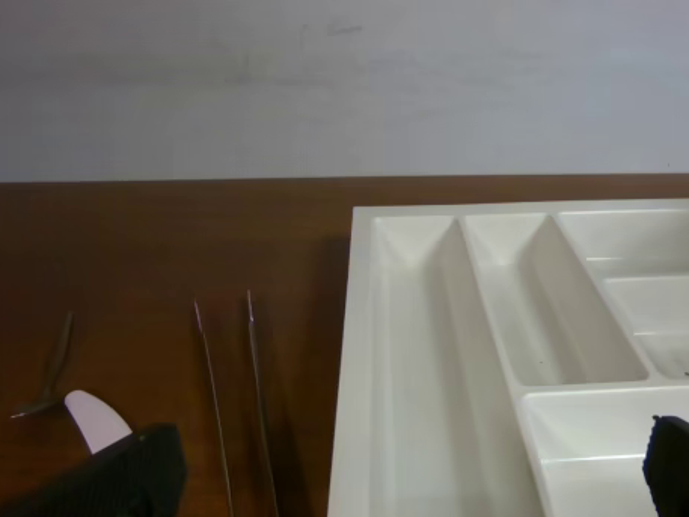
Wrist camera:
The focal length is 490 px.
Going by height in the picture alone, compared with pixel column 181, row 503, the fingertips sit higher.
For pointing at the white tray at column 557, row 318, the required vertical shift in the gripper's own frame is down.
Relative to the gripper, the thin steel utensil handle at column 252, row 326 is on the left.
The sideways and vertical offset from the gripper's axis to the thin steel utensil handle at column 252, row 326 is 127 millimetres to the left and 129 millimetres down.
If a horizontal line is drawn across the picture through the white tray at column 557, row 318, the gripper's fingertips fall below it.
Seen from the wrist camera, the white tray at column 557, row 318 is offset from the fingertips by 105 millimetres to the right.
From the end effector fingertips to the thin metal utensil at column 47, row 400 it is 326 millimetres.
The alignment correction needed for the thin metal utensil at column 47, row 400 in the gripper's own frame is 239 millimetres to the left and 139 millimetres down.
